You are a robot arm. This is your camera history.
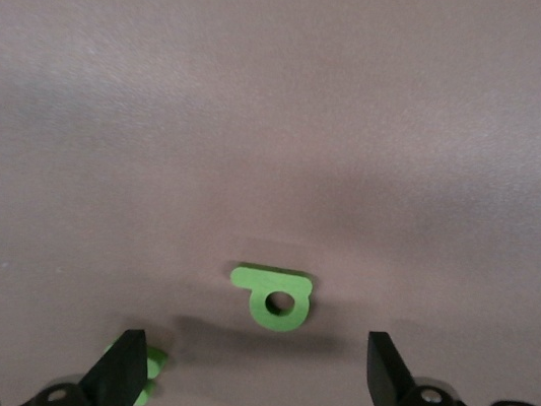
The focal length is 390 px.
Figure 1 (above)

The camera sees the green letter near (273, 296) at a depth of 0.162 metres.
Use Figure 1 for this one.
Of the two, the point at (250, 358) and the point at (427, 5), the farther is the point at (250, 358).
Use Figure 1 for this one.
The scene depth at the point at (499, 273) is 0.156 metres.
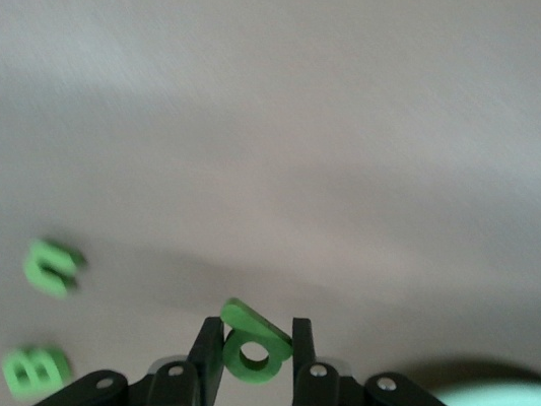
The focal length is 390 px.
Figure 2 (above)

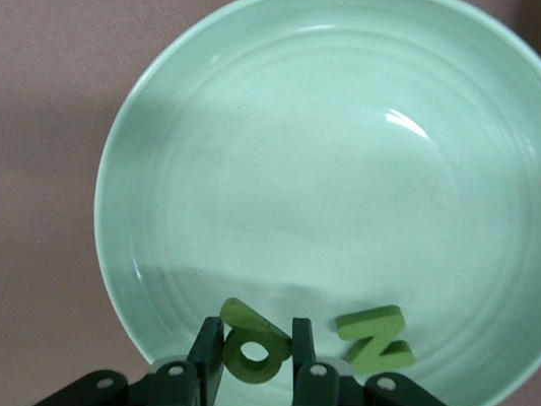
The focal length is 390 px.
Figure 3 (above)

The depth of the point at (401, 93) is 0.158 metres.
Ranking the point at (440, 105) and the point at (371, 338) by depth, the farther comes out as the point at (371, 338).
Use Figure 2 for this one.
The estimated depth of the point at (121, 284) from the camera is 0.214 metres.
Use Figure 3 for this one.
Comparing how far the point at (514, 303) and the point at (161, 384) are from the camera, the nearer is the point at (161, 384).
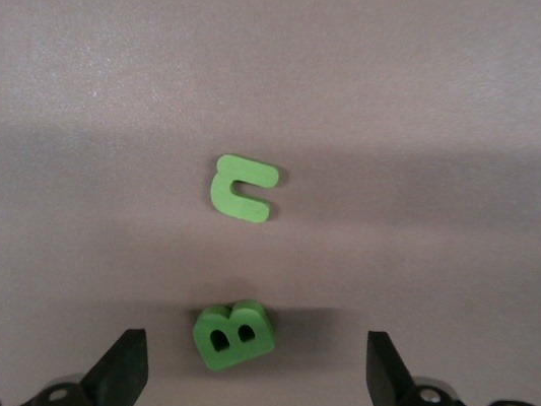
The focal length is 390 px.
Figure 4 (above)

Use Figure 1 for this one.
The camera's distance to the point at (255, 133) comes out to 0.154 metres.
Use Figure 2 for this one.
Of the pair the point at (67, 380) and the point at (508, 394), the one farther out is the point at (67, 380).
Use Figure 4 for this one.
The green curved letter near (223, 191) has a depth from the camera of 0.154 metres.
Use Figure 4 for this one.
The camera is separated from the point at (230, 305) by 0.171 metres.
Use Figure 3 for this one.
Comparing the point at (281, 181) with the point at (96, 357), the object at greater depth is the point at (96, 357).
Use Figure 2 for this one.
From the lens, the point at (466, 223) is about 0.195 metres away.
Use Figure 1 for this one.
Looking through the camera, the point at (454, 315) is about 0.160 metres away.
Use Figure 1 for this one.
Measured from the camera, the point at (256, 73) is 0.150 metres away.
